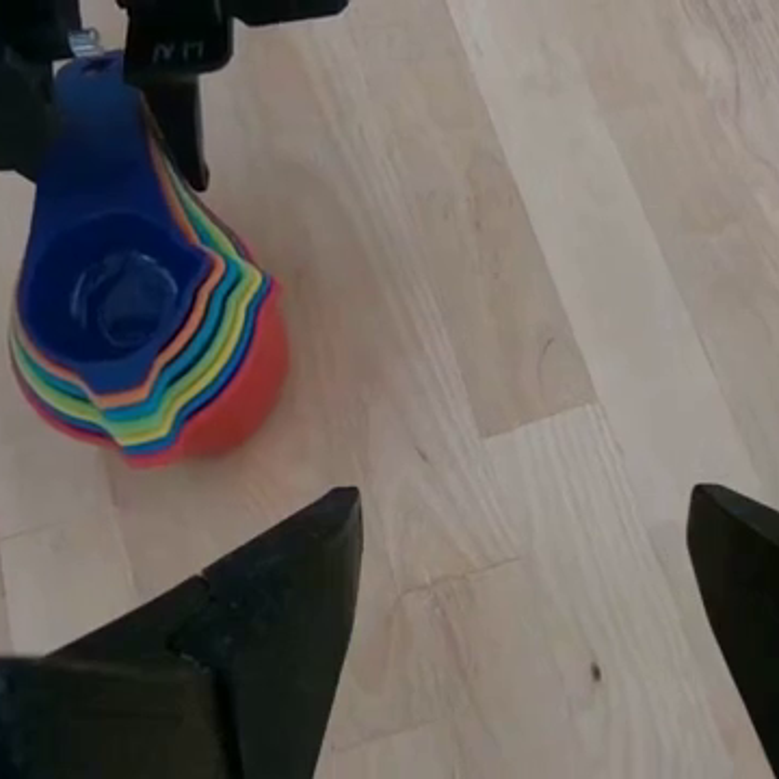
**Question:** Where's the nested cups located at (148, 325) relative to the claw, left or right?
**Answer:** The nested cups located at (148, 325)? left.

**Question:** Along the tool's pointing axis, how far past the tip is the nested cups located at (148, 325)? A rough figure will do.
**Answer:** Estimated 12cm.

